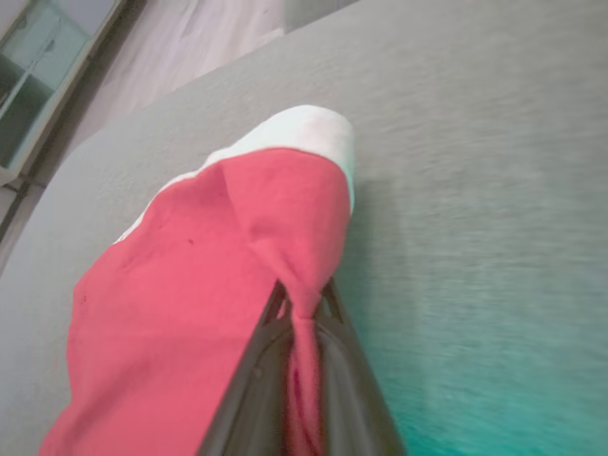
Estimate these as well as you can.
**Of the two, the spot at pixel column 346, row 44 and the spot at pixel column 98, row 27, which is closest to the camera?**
the spot at pixel column 346, row 44

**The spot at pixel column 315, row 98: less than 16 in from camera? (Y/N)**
Y

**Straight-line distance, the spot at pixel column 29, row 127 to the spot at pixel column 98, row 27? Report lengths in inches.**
32.0 in

